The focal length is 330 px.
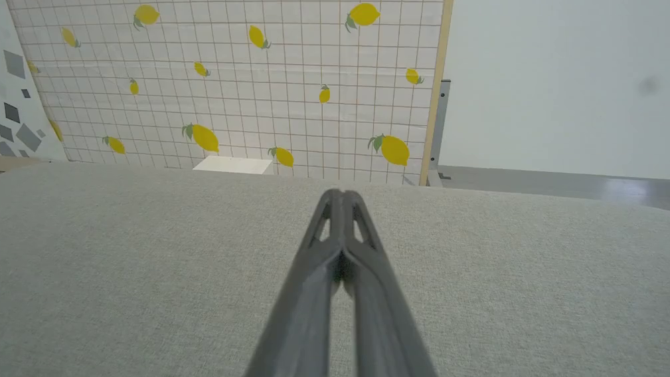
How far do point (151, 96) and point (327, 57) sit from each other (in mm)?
559

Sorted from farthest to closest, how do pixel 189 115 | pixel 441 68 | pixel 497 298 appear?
pixel 189 115 > pixel 441 68 > pixel 497 298

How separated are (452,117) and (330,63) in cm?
44.0

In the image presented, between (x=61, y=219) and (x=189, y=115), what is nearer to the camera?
(x=61, y=219)

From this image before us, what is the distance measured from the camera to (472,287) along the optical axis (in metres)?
0.274

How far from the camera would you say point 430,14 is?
740 mm

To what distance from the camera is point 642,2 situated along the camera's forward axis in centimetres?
79.2

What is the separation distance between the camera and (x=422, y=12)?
739 millimetres

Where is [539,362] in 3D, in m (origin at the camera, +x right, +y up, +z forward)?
(0.134, -0.114, 0.217)

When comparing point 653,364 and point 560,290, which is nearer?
point 653,364

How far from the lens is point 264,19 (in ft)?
2.629

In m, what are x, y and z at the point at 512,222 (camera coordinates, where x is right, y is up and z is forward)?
(0.199, -0.038, 0.366)

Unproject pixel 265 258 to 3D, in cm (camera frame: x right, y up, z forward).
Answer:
(-6.4, -6.5, 30.5)

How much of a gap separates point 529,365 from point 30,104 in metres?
1.483

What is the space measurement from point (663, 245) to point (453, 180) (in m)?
0.780

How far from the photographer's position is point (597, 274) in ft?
0.972

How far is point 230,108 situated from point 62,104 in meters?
0.611

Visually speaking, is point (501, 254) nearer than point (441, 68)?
Yes

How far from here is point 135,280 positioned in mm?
281

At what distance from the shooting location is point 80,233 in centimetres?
34.2

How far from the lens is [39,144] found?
3.694ft

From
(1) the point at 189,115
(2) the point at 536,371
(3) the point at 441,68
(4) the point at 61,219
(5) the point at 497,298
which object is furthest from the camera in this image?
(1) the point at 189,115

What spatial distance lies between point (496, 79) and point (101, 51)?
1173 mm
